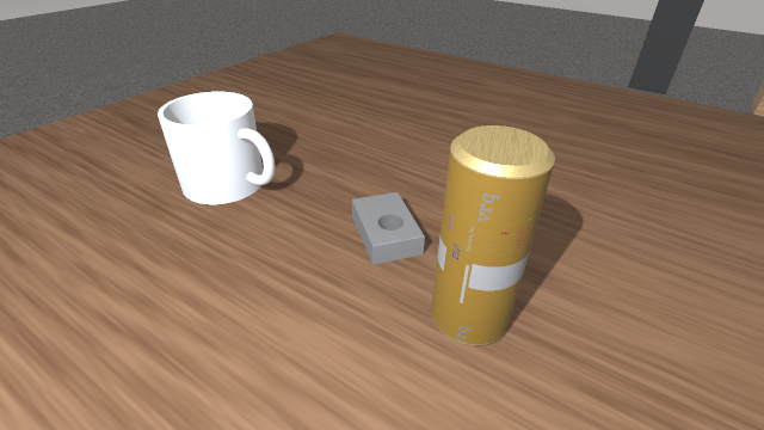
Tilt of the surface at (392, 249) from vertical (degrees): 1
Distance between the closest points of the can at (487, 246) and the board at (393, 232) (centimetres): 4.4
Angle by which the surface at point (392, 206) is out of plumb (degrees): 90
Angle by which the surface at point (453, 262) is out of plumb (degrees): 0
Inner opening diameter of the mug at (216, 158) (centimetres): 7.2
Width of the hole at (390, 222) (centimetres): 2.2
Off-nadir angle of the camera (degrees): 54
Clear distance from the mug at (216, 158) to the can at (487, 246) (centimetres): 18.1
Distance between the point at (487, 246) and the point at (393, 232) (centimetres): 12.5
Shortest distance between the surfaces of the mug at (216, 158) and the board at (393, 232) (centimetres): 7.5
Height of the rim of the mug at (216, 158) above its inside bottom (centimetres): 7.2
